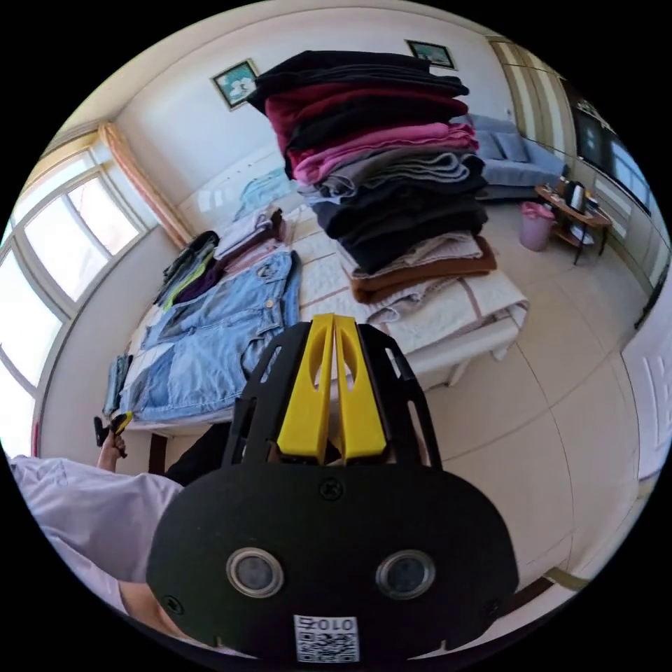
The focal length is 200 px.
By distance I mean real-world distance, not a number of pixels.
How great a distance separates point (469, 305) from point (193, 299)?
120.6 centimetres

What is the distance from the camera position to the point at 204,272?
0.826m

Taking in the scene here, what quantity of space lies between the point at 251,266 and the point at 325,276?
1.515 ft

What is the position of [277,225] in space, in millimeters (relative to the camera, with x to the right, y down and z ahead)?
(-244, -505, 741)

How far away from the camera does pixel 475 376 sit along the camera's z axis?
2.881ft

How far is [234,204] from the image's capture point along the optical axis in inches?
78.28

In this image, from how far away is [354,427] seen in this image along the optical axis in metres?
0.066

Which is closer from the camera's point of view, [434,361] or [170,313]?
[434,361]

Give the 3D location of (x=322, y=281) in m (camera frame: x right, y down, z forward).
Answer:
(-0.034, -0.179, 0.553)

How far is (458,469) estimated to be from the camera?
0.713 meters

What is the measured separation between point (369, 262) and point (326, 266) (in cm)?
29.9

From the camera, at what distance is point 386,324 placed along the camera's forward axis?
1.342ft

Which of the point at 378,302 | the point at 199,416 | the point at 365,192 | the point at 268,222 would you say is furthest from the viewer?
the point at 268,222

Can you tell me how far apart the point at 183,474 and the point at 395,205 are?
95.6 centimetres

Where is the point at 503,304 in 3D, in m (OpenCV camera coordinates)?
(0.390, -0.089, 0.347)

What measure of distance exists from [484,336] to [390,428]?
52.5cm

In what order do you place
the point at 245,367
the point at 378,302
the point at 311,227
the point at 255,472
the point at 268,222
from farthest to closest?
the point at 311,227 → the point at 268,222 → the point at 245,367 → the point at 378,302 → the point at 255,472

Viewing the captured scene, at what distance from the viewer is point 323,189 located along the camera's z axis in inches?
10.17

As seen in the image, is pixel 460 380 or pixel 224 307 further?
pixel 460 380

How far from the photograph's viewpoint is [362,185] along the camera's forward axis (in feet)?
0.805

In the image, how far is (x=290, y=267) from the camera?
0.646 meters

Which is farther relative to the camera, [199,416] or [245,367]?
[199,416]

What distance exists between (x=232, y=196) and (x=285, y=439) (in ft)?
9.701
